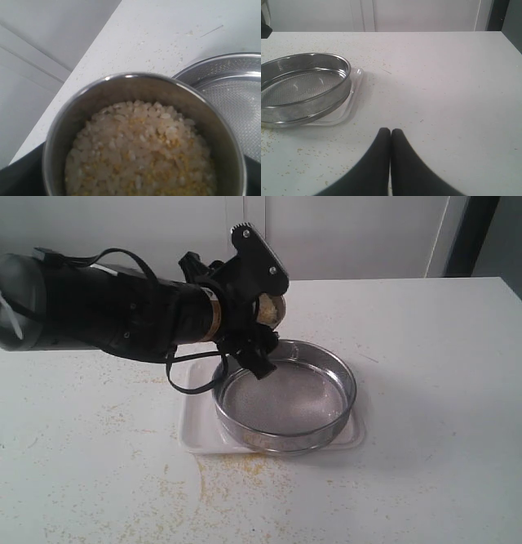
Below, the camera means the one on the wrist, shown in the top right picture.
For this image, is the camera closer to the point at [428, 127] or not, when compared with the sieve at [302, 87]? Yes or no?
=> yes
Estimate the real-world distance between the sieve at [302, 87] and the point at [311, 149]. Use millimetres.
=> The real-world distance between the sieve at [302, 87] and the point at [311, 149] is approximately 177 millimetres.
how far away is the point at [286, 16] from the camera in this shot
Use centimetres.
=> From the lens, the point at [286, 16] is about 104.9 centimetres away.
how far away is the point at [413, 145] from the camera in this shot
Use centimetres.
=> The point at [413, 145] sits 31.4 centimetres from the camera.
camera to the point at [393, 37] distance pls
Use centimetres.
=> From the lens, the point at [393, 37] is about 67.9 centimetres away.
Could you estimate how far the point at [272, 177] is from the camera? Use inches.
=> The camera sees the point at [272, 177] at a depth of 11.1 inches.
